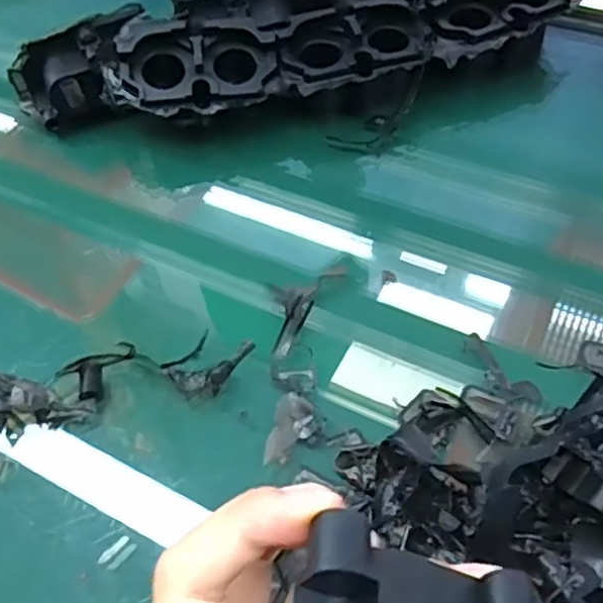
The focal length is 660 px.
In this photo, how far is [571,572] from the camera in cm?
24.2

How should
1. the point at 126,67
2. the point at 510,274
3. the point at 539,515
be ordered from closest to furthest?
the point at 539,515
the point at 126,67
the point at 510,274

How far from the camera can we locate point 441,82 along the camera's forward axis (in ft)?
1.494

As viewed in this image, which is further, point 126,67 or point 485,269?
point 485,269

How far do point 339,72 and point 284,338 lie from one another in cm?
18.2

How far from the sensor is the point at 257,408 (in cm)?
33.3

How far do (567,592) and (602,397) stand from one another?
73 millimetres

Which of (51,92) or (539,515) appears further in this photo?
(51,92)

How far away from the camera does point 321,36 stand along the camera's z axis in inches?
17.06

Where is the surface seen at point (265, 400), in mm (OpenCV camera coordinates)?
(-18, 50, 335)

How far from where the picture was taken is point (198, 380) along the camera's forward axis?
33.8cm

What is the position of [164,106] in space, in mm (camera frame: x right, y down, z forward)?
(-87, -124, 418)

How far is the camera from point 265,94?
421 mm

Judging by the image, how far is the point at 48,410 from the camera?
1.085ft

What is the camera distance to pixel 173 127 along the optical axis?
486 millimetres

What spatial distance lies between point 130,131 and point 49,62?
0.225ft

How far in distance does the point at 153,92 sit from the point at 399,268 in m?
0.915

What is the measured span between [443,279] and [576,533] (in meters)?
1.049

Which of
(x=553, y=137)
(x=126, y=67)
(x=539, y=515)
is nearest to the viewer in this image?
(x=539, y=515)

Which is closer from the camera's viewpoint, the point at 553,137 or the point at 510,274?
the point at 553,137

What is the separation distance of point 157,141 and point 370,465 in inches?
12.14

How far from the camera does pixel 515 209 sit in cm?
80.5

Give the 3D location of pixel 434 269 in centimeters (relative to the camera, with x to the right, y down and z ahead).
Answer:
(25.6, -6.2, 127.1)
